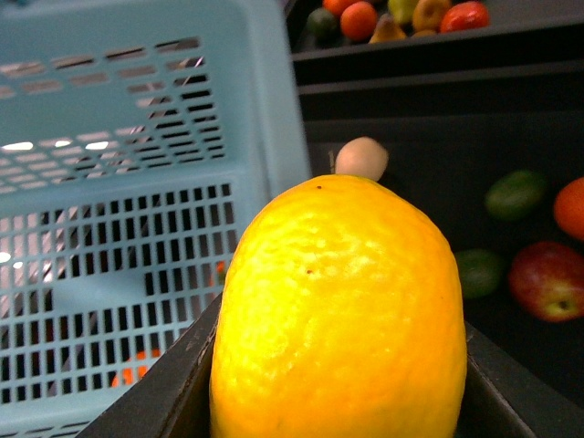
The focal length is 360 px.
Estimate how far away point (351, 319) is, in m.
0.06
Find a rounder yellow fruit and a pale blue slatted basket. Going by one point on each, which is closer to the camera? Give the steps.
Rounder yellow fruit: at (341, 341), depth: about 6.0 cm
Pale blue slatted basket: at (151, 123), depth: about 26.2 cm
Compare the depths: 6.0 < 26.2
Answer: rounder yellow fruit
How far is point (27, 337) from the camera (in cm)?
33.3
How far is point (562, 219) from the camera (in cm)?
43.2
